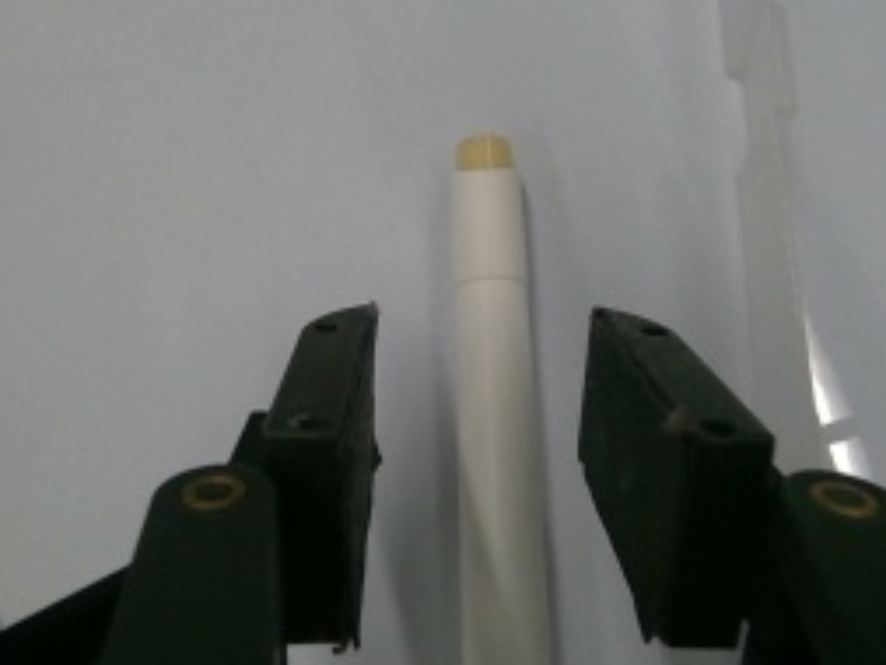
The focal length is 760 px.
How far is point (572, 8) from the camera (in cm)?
15.8
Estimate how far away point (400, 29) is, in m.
0.16
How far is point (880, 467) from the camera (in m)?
0.12
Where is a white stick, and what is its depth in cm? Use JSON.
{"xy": [502, 477], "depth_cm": 12.1}
